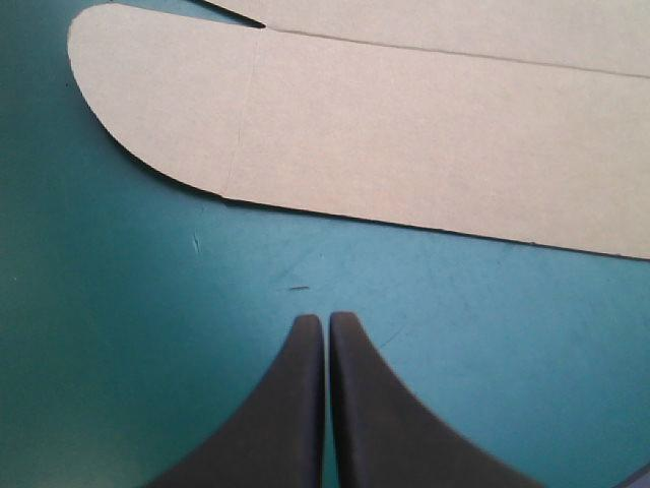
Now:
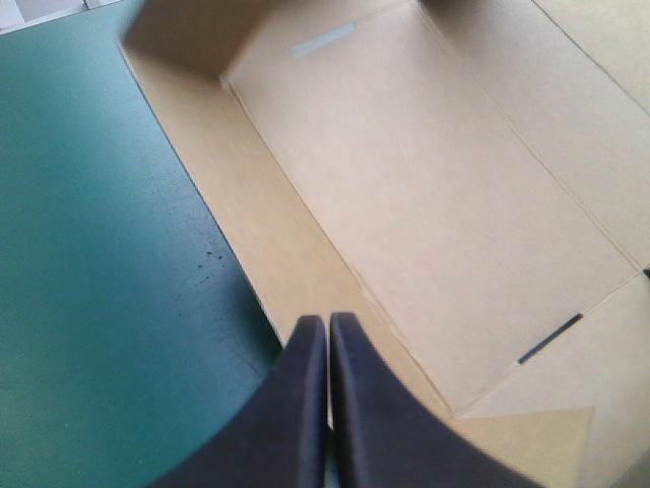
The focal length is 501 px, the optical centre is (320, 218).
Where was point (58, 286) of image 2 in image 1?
out of view
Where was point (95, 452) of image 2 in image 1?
out of view
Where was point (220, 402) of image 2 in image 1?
[133, 203]
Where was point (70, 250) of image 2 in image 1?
out of view
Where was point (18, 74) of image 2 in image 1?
out of view
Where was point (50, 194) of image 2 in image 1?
out of view
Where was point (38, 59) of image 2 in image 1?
out of view
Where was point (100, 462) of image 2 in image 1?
out of view
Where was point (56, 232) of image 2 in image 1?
out of view
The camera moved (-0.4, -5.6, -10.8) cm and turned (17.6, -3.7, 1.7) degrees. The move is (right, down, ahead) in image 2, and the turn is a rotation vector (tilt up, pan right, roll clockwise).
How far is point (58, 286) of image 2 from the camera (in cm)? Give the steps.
Same point in image 1: out of view, so can't triangulate
Estimated depth ≈ 40.4 cm
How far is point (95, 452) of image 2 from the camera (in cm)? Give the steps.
Same point in image 1: out of view, so can't triangulate
Estimated depth ≈ 32.5 cm
